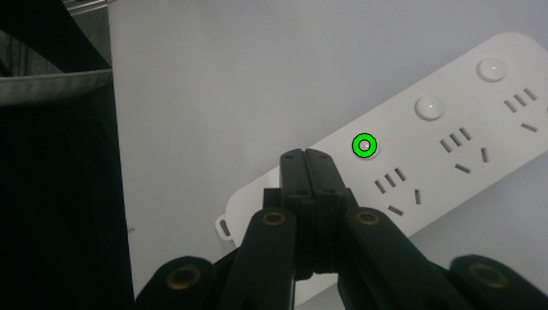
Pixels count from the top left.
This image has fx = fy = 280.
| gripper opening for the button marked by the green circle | 0.6 inches |
